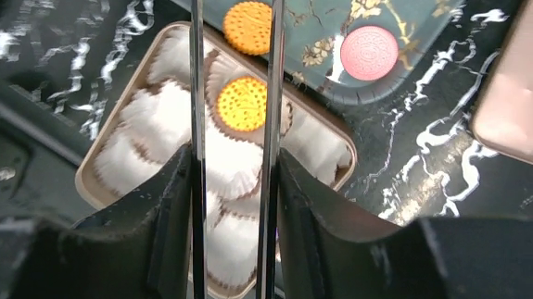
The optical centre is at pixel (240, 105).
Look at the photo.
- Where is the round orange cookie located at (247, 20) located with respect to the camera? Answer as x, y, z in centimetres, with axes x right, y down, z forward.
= [0.6, -6.9, 29.6]
